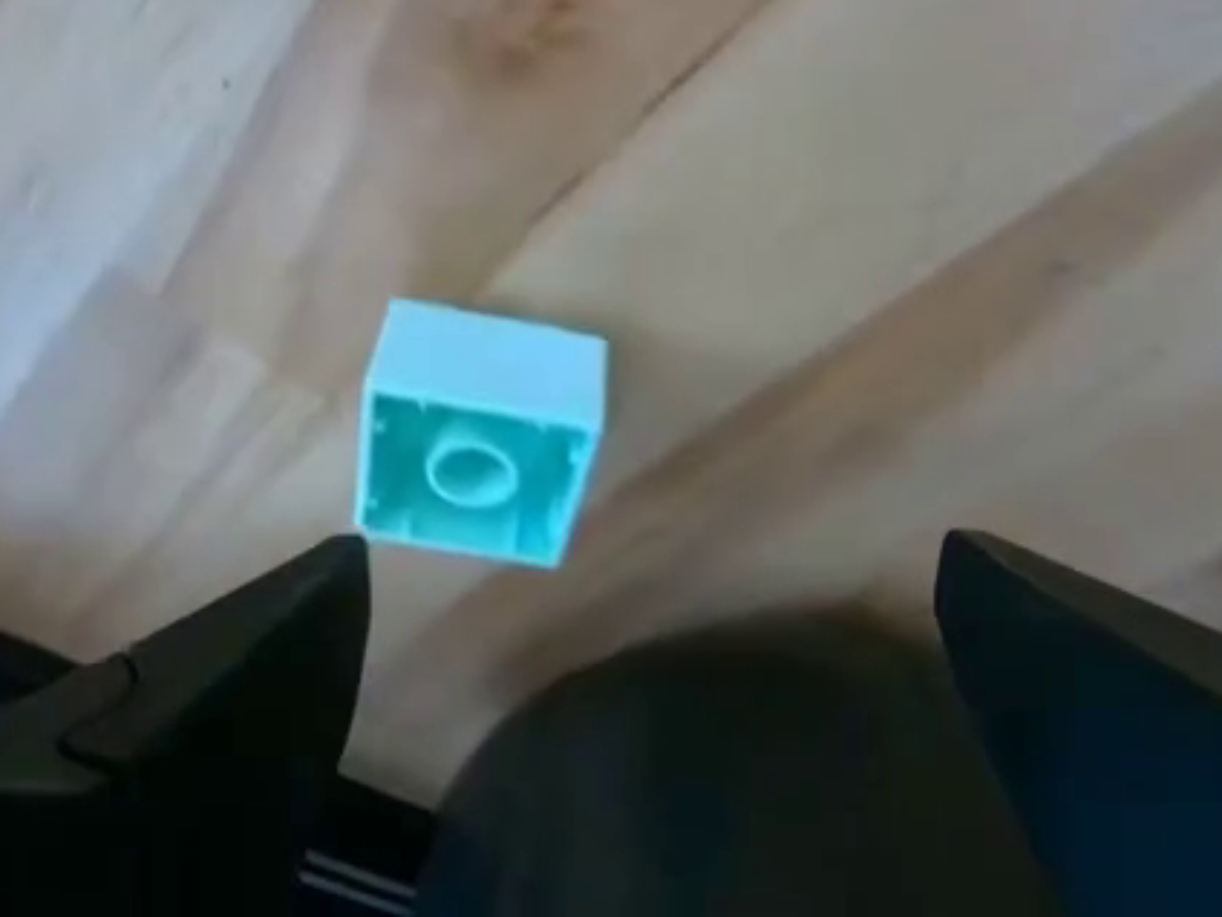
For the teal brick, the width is 3 centimeters.
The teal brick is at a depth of 13 centimeters.
